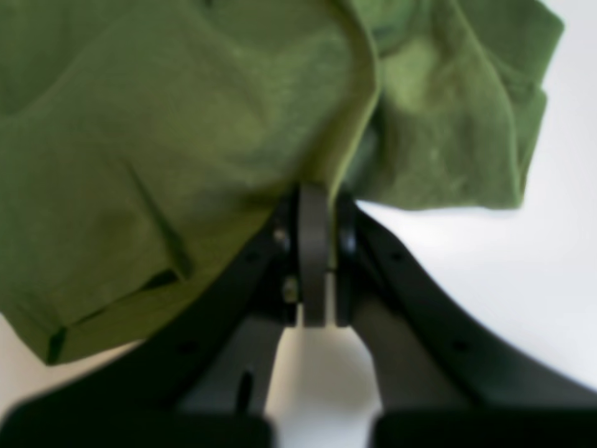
depth reading for the point at column 211, row 310: 0.069 meters
proximity winner the point at column 367, row 308 vs the point at column 439, row 238: the point at column 367, row 308
sensor-to-point at column 370, row 89 distance: 0.118 meters
depth to the point at column 188, row 427: 0.040 meters
true distance the point at column 367, row 308 to the point at column 211, row 310: 0.040 meters
farther target (the point at column 543, row 262, the point at column 420, row 392): the point at column 543, row 262
distance the point at column 370, row 89 to the point at column 439, row 238: 0.066 meters
